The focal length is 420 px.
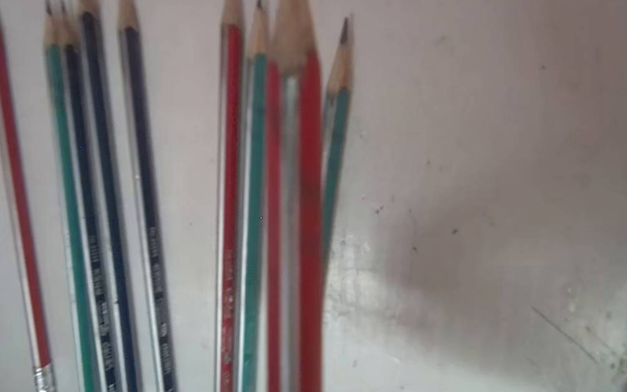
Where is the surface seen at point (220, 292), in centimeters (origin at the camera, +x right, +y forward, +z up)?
(-3.5, 15.8, -3.4)

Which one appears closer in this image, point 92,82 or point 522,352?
point 522,352

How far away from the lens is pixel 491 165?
119mm

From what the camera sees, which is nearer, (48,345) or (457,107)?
(457,107)

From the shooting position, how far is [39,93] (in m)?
0.181

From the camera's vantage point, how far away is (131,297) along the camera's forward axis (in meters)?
0.180

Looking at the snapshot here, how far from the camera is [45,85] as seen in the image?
0.178 metres

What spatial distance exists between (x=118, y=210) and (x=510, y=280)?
0.149 m

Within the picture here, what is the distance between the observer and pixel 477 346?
0.424 ft

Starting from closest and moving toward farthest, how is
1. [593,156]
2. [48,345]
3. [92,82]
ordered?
[593,156] → [92,82] → [48,345]

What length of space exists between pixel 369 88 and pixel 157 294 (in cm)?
11.5

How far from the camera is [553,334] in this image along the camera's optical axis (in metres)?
0.121

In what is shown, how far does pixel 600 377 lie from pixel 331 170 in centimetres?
9.2

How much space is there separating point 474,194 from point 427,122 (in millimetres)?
24

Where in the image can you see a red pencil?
[309,142]

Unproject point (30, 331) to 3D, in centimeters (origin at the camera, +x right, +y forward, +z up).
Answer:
(-14.1, 20.6, -6.2)

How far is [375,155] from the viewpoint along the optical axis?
0.427 ft

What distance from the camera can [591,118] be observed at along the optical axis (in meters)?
0.108
